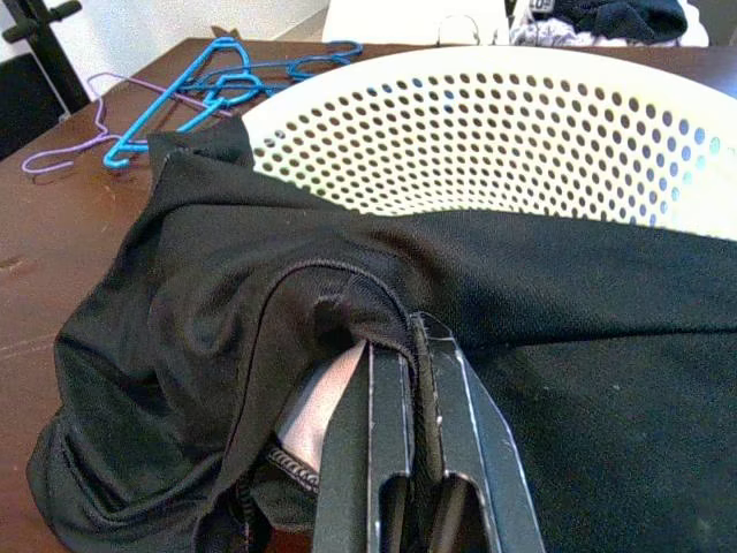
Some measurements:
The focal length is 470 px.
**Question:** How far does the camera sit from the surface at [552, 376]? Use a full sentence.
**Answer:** The camera is separated from the surface at [552, 376] by 0.108 m.

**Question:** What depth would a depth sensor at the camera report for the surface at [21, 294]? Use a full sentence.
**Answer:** In this image, the depth of the surface at [21, 294] is roughly 0.358 m.

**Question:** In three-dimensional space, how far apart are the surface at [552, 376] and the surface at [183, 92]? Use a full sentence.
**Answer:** The 3D distance between the surface at [552, 376] and the surface at [183, 92] comes to 0.603 m.

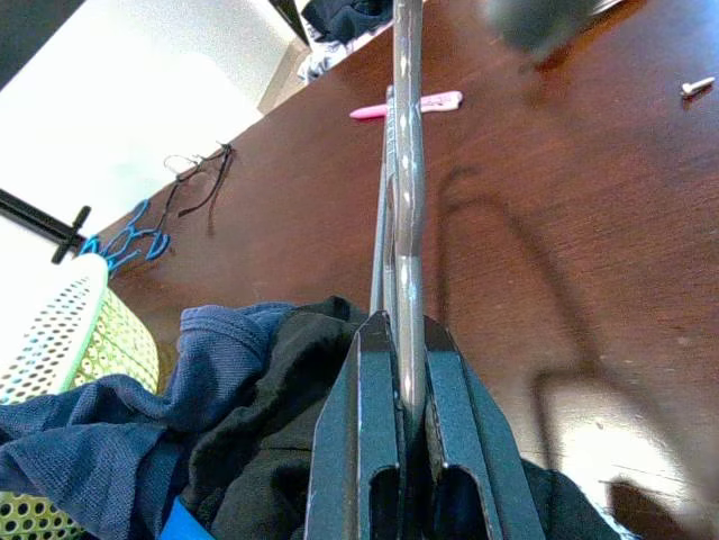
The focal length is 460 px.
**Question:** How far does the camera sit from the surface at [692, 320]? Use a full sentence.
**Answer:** The camera is separated from the surface at [692, 320] by 0.170 m.

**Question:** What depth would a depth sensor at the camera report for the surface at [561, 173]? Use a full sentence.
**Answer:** In this image, the depth of the surface at [561, 173] is roughly 0.243 m.

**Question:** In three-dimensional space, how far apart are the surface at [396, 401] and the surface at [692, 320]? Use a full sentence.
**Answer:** The 3D distance between the surface at [396, 401] and the surface at [692, 320] comes to 0.152 m.

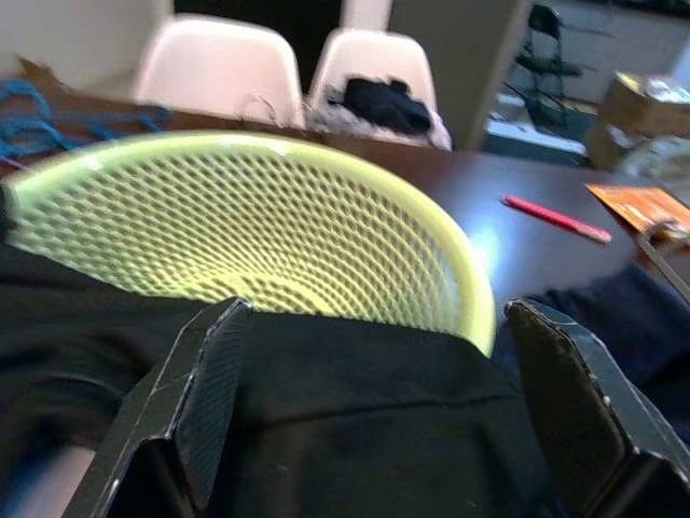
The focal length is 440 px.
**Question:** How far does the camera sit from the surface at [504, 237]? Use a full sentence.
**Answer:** The camera is separated from the surface at [504, 237] by 0.502 m.

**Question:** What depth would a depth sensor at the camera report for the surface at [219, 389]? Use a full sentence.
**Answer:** In this image, the depth of the surface at [219, 389] is roughly 0.086 m.

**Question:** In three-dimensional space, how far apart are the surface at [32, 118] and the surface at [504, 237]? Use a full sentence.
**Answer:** The 3D distance between the surface at [32, 118] and the surface at [504, 237] comes to 0.581 m.

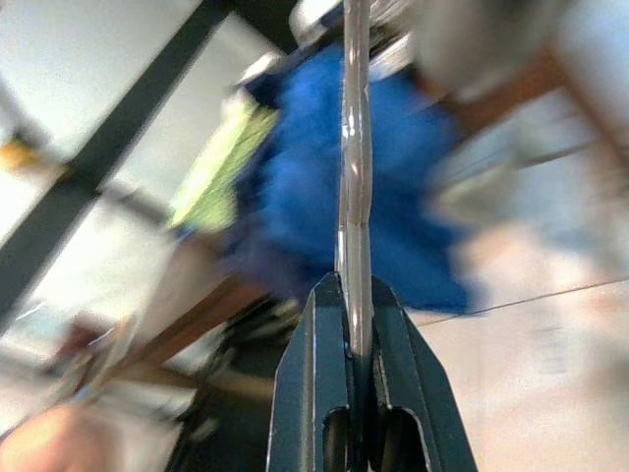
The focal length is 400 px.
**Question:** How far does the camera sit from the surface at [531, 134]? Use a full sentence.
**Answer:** The camera is separated from the surface at [531, 134] by 0.804 m.

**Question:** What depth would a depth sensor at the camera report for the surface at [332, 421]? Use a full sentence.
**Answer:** In this image, the depth of the surface at [332, 421] is roughly 0.064 m.

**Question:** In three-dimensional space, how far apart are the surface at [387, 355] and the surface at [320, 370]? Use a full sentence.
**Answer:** The 3D distance between the surface at [387, 355] and the surface at [320, 370] comes to 0.013 m.

